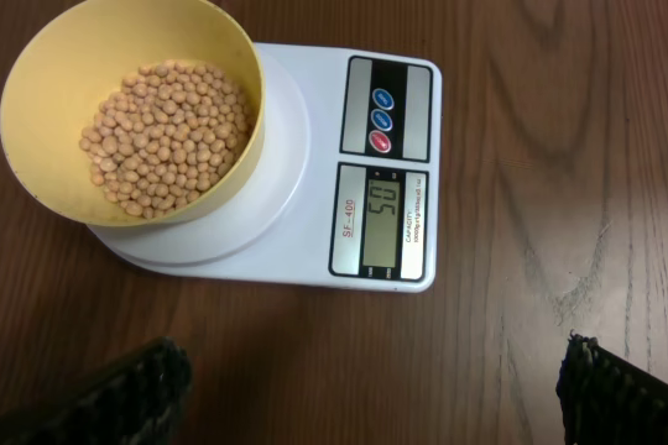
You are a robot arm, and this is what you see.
Ignoring left-right and up-down, how far ahead of the fingers along the tool axis is the display seen at x=381, y=216?
[A] 12 inches
[B] 6 inches
B
how much to move the arm left or right and up or down so it lines up with the beans seen at x=165, y=124
[A] 5 inches left / 1 inch down
[B] 5 inches left / 1 inch up
[C] 5 inches right / 1 inch up
[D] 5 inches right / 1 inch down
B
Within 2 inches, is the end effector aimed at the display seen at x=381, y=216?
[A] No
[B] Yes
B
